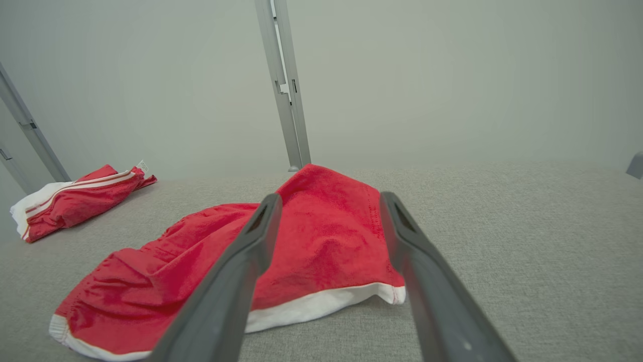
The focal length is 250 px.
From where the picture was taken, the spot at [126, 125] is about 839 millimeters away.
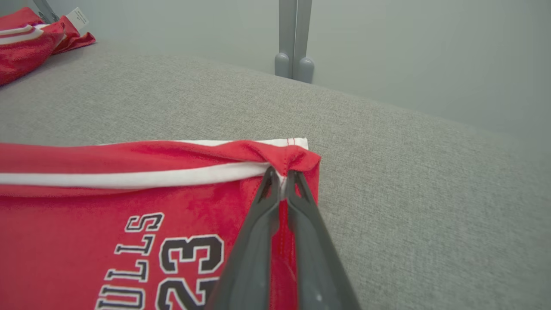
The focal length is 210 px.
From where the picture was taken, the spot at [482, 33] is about 352 millimeters away.
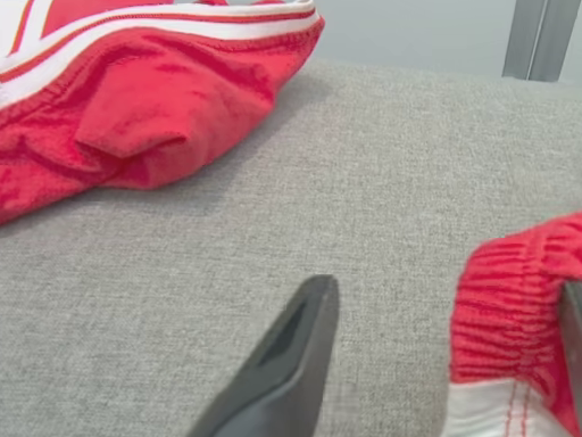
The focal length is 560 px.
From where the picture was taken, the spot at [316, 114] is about 306 millimeters away.
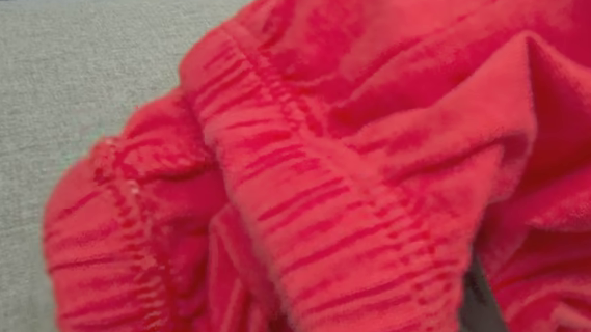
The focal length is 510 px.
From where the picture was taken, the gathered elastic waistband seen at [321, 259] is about 68 millimeters away.
